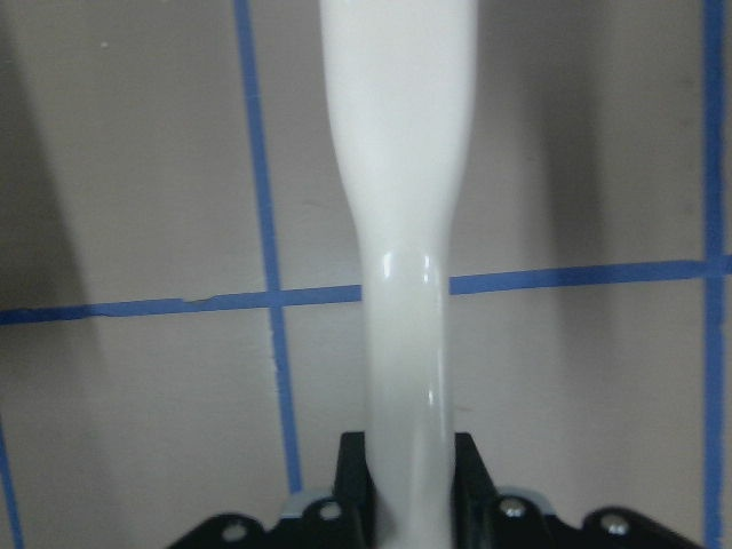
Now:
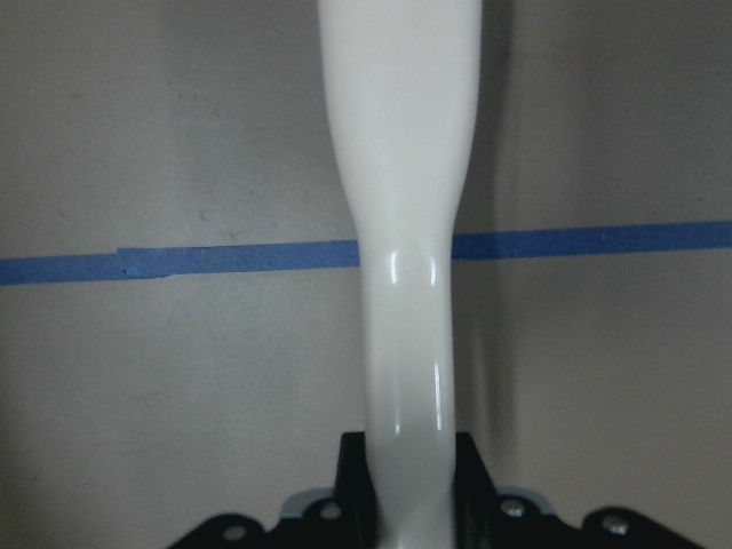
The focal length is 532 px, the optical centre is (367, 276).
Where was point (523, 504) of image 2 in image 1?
on the gripper
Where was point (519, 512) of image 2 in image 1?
on the gripper
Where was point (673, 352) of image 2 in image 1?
out of view
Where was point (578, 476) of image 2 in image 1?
out of view
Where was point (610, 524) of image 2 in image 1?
on the gripper
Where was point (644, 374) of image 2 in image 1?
out of view
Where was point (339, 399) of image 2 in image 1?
out of view
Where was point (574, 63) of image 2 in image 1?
out of view
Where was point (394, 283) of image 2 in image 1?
moved
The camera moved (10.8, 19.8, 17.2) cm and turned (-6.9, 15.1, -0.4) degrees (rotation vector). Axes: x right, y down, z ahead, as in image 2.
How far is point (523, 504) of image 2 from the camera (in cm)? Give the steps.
Same point in image 1: it moves with the camera, so can't triangulate
Depth ~ 11.3 cm
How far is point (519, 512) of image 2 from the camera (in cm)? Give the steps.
Same point in image 1: it moves with the camera, so can't triangulate
Depth ~ 11.1 cm
